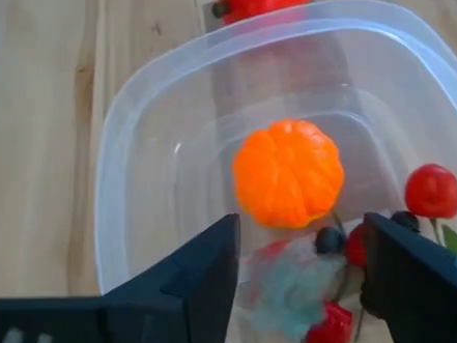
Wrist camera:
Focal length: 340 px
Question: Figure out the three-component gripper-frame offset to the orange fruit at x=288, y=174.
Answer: left: 0.004 m, up: 0.002 m and forward: 0.043 m

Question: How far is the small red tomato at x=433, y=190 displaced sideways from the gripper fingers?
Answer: right: 0.062 m

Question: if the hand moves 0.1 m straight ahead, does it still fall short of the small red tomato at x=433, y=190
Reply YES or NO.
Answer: NO

